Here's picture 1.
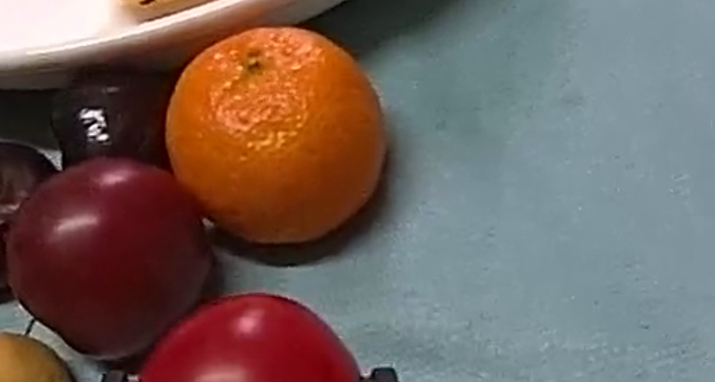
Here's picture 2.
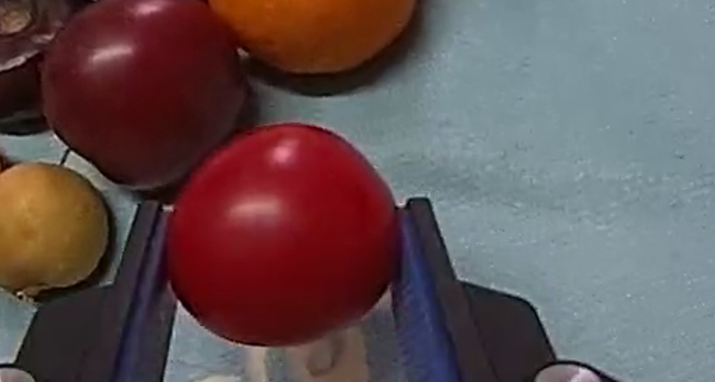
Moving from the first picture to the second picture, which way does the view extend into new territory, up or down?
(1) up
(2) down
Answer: (2)
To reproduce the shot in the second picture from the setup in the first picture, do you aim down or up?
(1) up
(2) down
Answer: (2)
